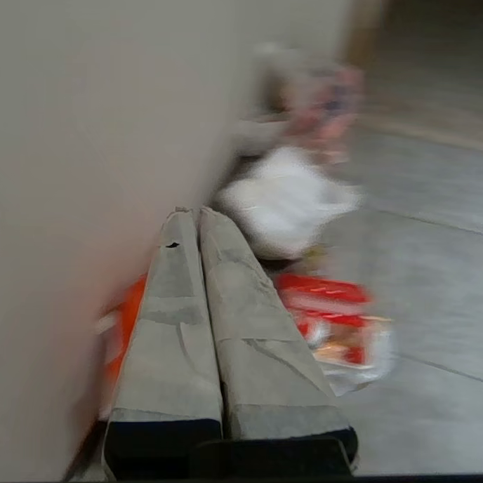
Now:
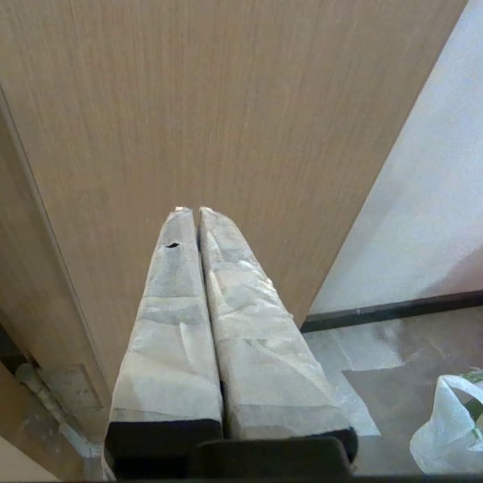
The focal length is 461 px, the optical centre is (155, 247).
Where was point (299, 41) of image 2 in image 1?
out of view
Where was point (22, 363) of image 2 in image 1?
out of view
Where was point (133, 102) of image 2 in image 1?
out of view
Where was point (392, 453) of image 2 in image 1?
out of view
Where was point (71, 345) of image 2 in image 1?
out of view
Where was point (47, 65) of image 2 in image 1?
out of view
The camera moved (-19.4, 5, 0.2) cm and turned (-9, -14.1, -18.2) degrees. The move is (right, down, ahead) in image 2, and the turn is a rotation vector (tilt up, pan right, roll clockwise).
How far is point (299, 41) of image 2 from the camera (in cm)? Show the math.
Match in image 1: out of view, so can't triangulate
Estimated depth ≈ 18.6 cm
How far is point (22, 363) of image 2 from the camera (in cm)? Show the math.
Match in image 1: out of view, so can't triangulate
Estimated depth ≈ 47.6 cm
